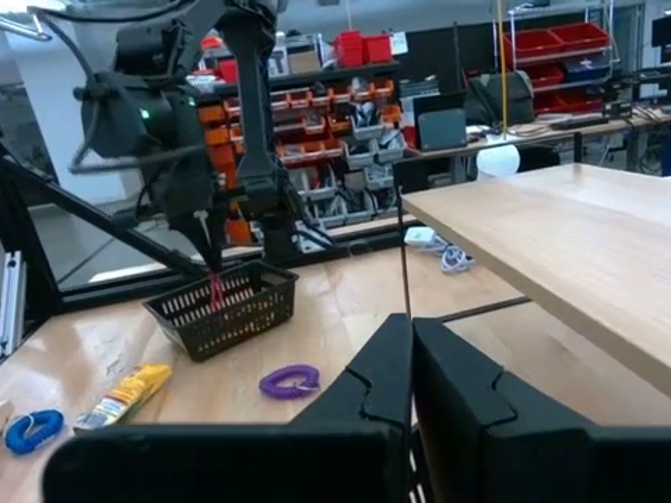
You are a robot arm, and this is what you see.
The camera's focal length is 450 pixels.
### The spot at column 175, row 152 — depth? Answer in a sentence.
The camera is 47 cm from the spot at column 175, row 152.

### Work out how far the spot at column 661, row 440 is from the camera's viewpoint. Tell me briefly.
Around 3 cm.

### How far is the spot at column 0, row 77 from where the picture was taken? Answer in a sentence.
The depth is 373 cm.

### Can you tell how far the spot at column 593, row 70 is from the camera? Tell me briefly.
Roughly 349 cm from the viewpoint.

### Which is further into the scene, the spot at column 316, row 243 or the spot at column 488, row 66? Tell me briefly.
The spot at column 488, row 66, I'd say.

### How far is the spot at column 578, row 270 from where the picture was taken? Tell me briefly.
Close to 21 cm.

